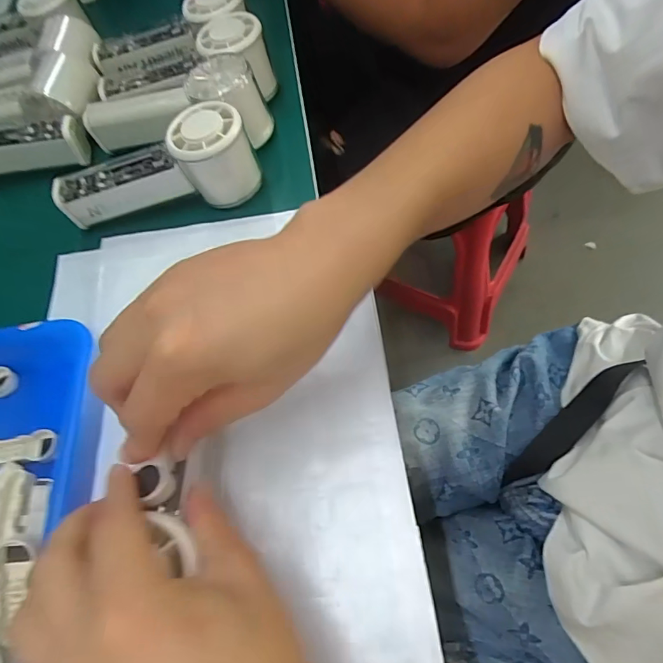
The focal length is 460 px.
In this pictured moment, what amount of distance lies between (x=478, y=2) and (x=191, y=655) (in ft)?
1.696

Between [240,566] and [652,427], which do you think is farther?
[652,427]

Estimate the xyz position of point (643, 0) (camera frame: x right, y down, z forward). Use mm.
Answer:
(152, -161, 226)

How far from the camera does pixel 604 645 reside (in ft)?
1.030

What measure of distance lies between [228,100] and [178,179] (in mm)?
72

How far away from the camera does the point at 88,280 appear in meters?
0.352

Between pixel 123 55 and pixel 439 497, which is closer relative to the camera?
pixel 439 497

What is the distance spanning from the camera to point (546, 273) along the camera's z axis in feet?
3.907

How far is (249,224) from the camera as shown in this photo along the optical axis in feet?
1.199

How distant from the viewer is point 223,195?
371 mm

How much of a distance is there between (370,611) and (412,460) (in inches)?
6.36

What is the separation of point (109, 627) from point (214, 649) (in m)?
0.035

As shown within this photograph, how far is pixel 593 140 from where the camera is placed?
10.89 inches

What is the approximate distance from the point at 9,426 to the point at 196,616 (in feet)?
0.729

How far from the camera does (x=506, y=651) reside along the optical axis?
1.228 feet

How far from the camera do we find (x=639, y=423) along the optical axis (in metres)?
0.331

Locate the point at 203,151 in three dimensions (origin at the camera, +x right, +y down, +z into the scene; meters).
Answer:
(-0.089, -0.126, 0.322)

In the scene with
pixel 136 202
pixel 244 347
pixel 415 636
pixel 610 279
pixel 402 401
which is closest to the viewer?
pixel 244 347

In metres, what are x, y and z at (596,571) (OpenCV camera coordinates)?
(0.184, 0.166, 0.321)

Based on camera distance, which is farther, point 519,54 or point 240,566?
point 519,54

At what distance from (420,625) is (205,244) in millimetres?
290

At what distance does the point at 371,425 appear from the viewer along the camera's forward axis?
0.274m

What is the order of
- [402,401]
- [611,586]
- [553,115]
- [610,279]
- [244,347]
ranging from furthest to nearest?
[610,279] > [402,401] > [611,586] > [553,115] > [244,347]
